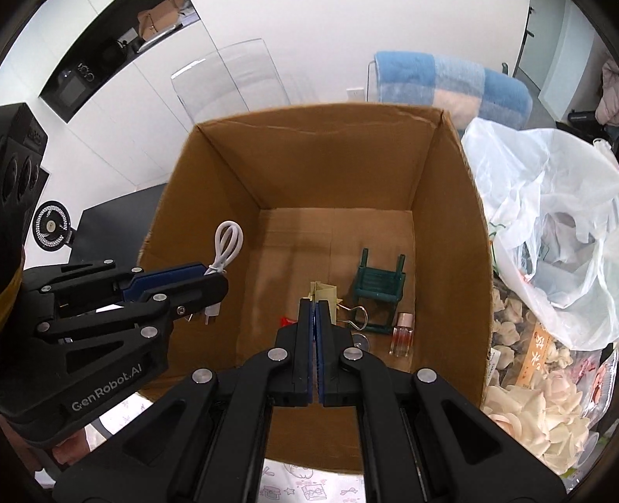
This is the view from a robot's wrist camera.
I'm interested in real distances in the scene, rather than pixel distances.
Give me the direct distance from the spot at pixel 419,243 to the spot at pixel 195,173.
30.2 centimeters

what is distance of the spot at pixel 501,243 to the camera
23.5 centimeters

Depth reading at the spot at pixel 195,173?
23.7 centimeters

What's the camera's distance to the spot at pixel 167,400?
5.2 centimeters

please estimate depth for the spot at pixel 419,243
31.2 centimeters

